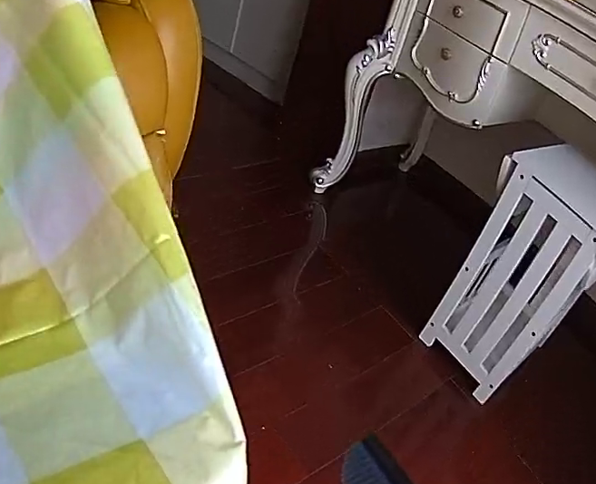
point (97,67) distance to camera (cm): 28.2
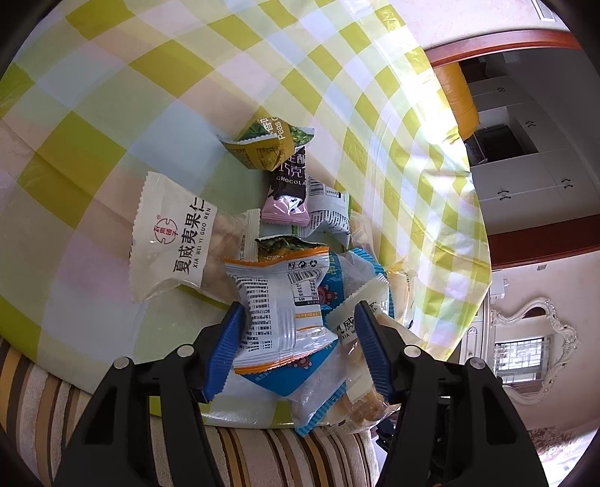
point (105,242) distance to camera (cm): 9.0
